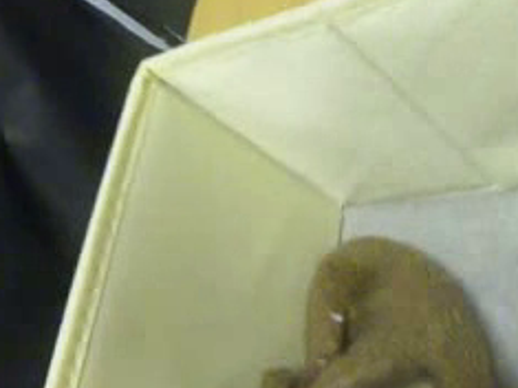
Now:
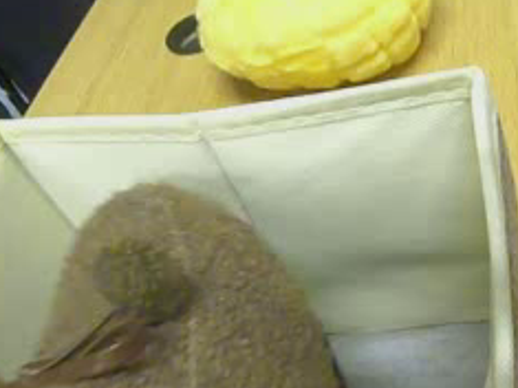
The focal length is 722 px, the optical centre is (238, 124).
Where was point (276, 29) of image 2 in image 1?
out of view
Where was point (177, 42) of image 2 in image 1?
out of view
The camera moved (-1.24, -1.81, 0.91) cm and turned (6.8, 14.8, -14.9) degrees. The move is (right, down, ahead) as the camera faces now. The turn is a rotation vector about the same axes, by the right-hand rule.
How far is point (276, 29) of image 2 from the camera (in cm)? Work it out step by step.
Same point in image 1: out of view, so can't triangulate
Depth by eye ≈ 42.9 cm
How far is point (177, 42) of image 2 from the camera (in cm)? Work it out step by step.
Same point in image 1: out of view, so can't triangulate
Depth by eye ≈ 59.8 cm
